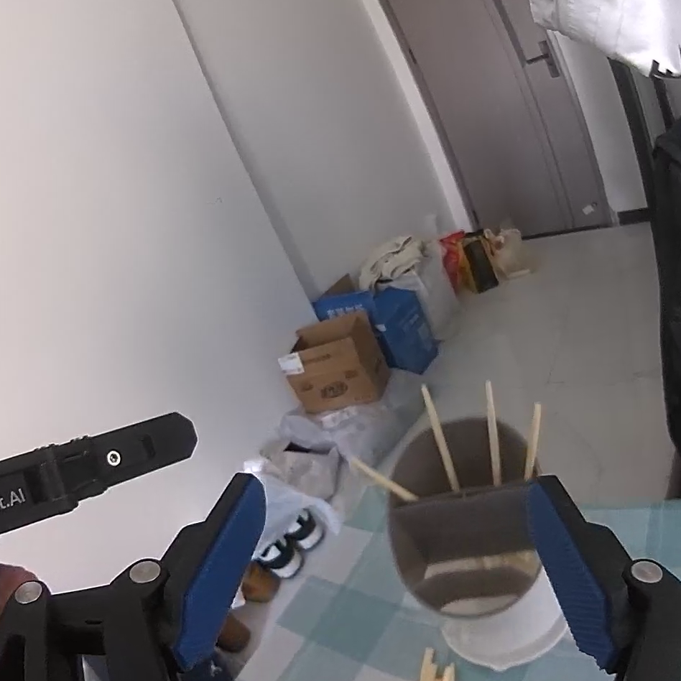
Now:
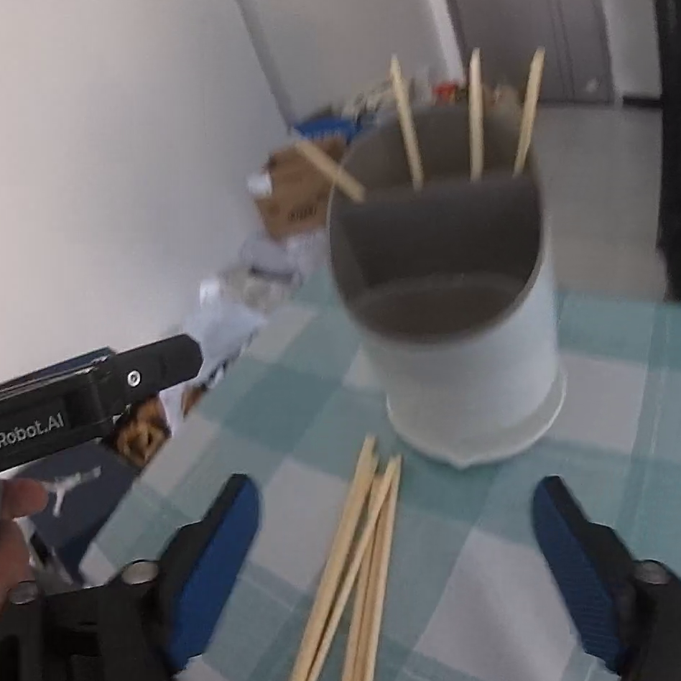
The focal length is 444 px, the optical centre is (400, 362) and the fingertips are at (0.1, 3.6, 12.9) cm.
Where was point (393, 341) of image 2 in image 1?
[444, 608]
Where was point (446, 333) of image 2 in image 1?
[482, 599]
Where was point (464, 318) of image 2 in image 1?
[494, 590]
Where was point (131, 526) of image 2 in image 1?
out of view
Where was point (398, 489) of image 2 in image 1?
out of view
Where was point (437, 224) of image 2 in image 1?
[470, 519]
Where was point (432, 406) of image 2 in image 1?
[476, 631]
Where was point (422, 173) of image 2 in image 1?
[456, 479]
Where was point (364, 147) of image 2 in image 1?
[407, 453]
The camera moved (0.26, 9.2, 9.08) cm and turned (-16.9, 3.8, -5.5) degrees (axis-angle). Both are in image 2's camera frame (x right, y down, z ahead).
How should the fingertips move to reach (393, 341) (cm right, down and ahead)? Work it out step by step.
Match in image 1: (444, 608)
Lens distortion: too large to triangulate
Estimated depth ≈ 19.4 cm
Right of the camera = (x − centre x) × depth ÷ focal length = (393 − 400) × 19.4 ÷ 444 = -0.3 cm
Down from the camera = (y − centre y) × depth ÷ focal length = (341 − 362) × 19.4 ÷ 444 = -0.9 cm
Offset = (right, down, depth) − fingertips = (-0.3, -0.9, 19.4) − (0.1, 3.6, 12.9) = (-0.4, -4.5, 6.5) cm
Between the fingers? no
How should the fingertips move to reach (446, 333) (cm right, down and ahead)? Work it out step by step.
Match in image 1: (482, 599)
Lens distortion: too large to triangulate
Estimated depth ≈ 21.0 cm
Right of the camera = (x − centre x) × depth ÷ focal length = (446 − 400) × 21.0 ÷ 444 = 2.2 cm
Down from the camera = (y − centre y) × depth ÷ focal length = (333 − 362) × 21.0 ÷ 444 = -1.4 cm
Offset = (right, down, depth) − fingertips = (2.2, -1.4, 21.0) − (0.1, 3.6, 12.9) = (2.1, -5.0, 8.1) cm
Between the fingers? no
